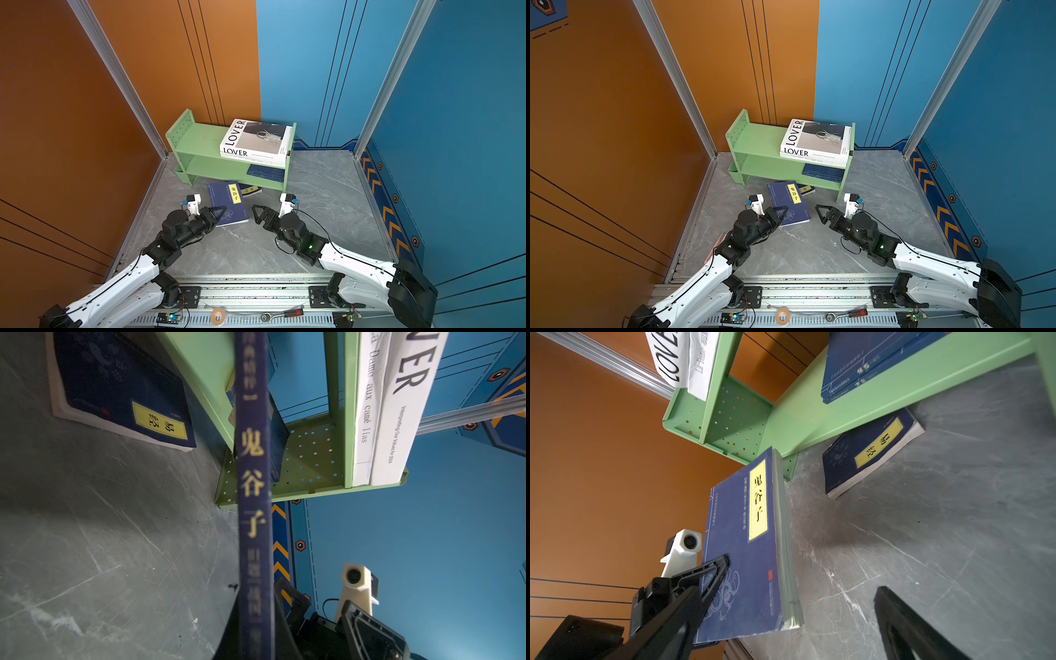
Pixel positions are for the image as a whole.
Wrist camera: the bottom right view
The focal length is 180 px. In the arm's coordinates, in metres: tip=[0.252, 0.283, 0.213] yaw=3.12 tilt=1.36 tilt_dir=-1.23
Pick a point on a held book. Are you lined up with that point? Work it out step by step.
Held book: pixel (746, 548)
Going straight down, the gripper lands at: (961, 620)
Error right in the picture ≈ -0.093 m
Error up in the picture ≈ 0.060 m
Picture right, in the arm's axes = (cos(yaw), sin(yaw)) = (cos(3.12), sin(3.12)) = (-1.000, 0.022)
Picture up, in the arm's axes = (-sin(yaw), cos(yaw)) = (-0.022, -1.000)
Move = error right * picture right + error up * picture up = -0.093 * (-1.000, 0.022) + 0.060 * (-0.022, -1.000) = (0.092, -0.062) m
Goal = tip + move = (0.252, 0.283) + (0.092, -0.062) = (0.344, 0.221) m
Distance to move = sqrt(0.092^2 + (-0.062)^2) = 0.111 m
Lined up (within 0.02 m)? 0.111 >= 0.02, so no
